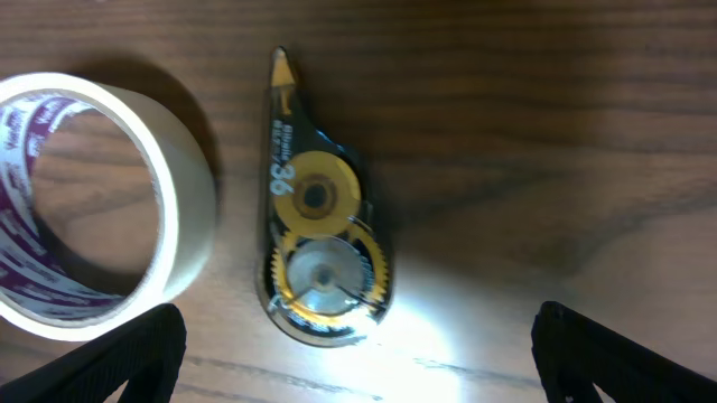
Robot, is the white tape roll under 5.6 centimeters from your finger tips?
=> no
